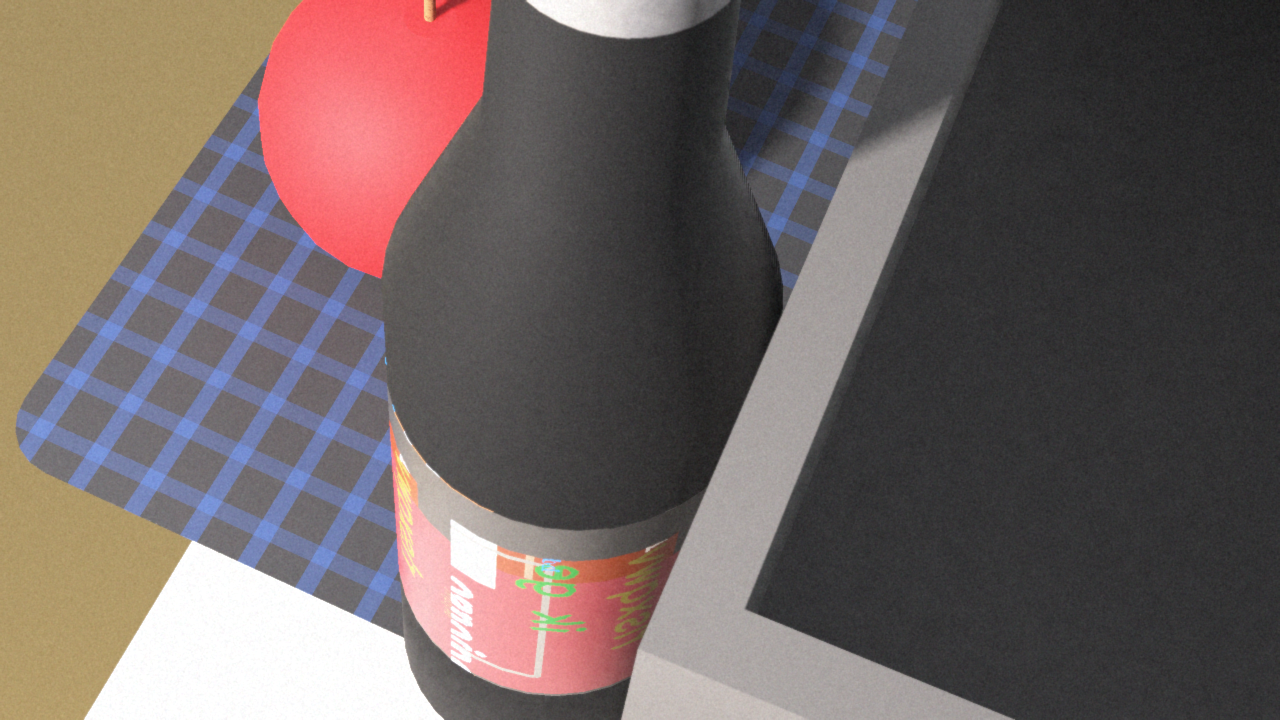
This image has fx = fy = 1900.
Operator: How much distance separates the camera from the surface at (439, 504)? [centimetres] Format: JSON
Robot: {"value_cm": 29.9}
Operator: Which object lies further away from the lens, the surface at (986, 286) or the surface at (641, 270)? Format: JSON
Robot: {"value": "surface at (986, 286)"}
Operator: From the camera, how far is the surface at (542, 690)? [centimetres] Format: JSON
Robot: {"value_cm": 35.1}
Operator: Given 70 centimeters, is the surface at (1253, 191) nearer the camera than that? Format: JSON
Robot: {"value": true}
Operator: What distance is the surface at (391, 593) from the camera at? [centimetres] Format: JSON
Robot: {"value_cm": 40.3}
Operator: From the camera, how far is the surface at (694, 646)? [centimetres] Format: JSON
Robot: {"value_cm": 22.3}
